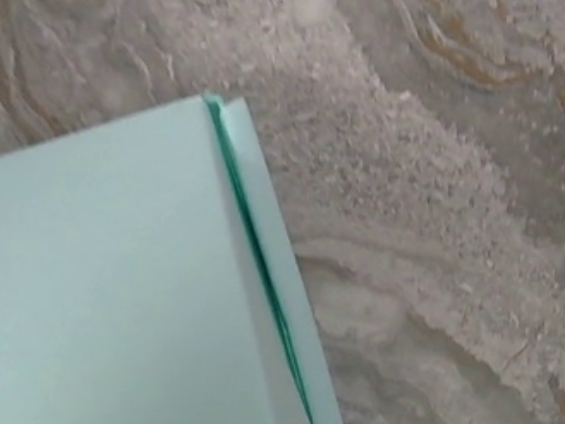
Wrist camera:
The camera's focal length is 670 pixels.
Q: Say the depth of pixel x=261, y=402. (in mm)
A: 112
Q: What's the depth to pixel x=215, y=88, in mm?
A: 203
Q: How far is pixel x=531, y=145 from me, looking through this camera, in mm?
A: 190
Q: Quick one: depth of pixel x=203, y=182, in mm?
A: 140
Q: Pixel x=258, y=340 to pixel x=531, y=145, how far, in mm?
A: 112
